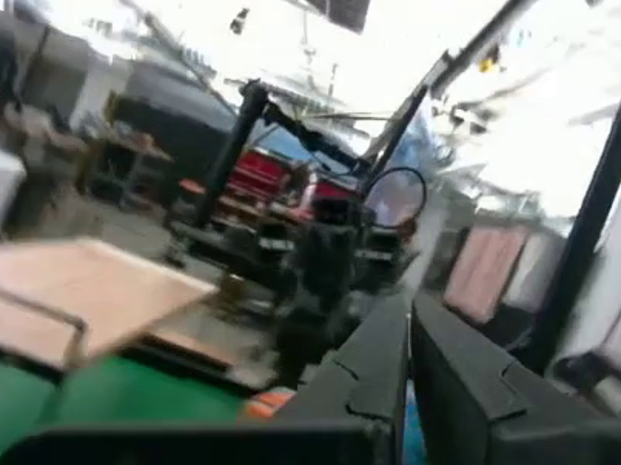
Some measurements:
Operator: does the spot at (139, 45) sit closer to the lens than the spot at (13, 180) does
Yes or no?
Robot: no
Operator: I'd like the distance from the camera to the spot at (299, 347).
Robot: around 0.75 meters
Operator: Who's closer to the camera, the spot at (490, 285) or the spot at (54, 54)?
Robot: the spot at (490, 285)
